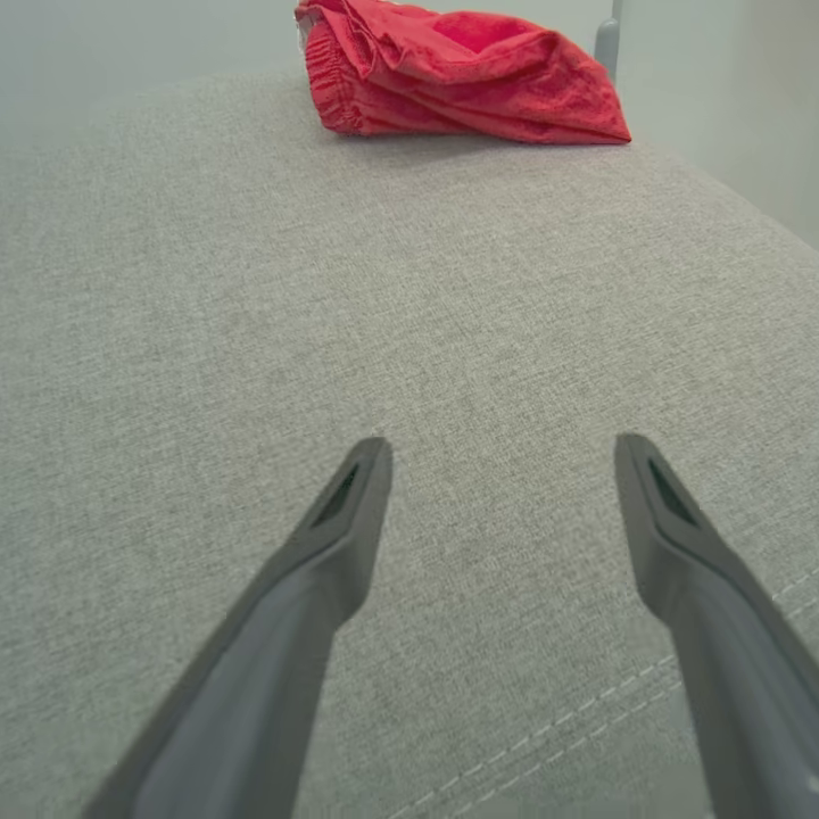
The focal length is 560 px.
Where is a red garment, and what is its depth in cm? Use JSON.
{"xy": [418, 72], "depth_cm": 24.8}
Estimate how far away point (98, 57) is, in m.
0.613
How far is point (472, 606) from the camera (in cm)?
15.5
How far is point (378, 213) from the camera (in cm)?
25.3
